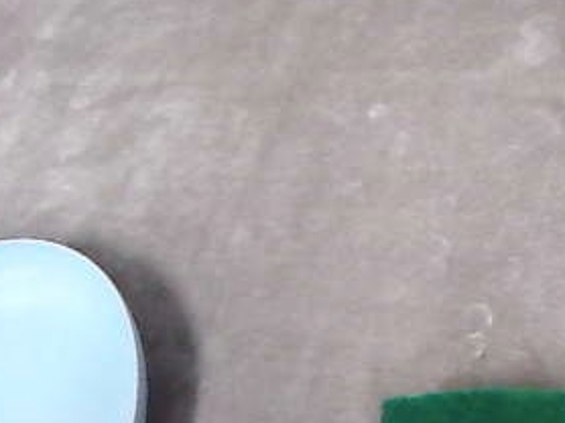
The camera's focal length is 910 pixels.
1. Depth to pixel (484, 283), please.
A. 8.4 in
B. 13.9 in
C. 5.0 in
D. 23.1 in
B.
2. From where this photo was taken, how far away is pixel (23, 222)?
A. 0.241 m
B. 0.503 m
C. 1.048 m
B.
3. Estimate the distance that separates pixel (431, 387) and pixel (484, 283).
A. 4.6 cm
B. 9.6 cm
A.
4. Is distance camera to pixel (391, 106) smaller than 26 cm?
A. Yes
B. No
B.
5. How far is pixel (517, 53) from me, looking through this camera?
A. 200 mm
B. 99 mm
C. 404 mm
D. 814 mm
C.
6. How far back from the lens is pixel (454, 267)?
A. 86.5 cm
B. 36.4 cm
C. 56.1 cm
B.
